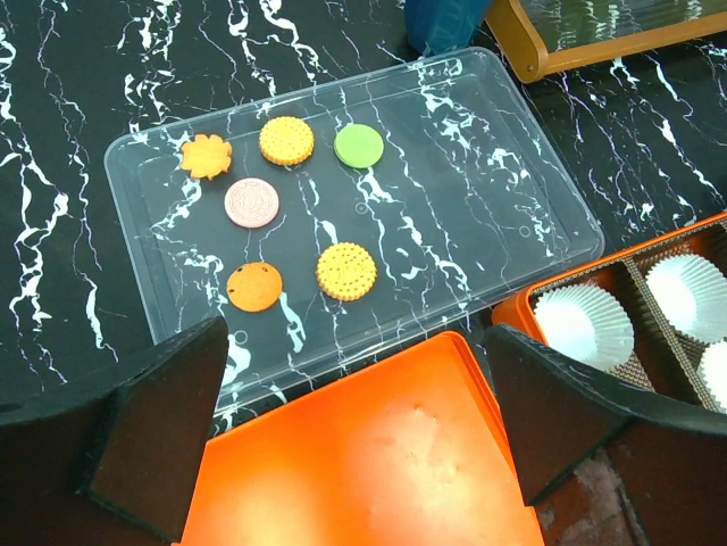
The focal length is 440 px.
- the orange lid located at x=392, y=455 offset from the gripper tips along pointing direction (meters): 0.031
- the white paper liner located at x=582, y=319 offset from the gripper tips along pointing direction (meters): 0.120
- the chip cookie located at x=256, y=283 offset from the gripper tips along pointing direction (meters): 0.142
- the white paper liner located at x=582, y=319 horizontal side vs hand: right
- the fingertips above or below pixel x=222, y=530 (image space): above
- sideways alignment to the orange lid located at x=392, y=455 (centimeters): 2.2 to the right
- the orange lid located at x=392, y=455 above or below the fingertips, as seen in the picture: below
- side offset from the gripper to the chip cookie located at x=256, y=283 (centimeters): 8.6 to the left
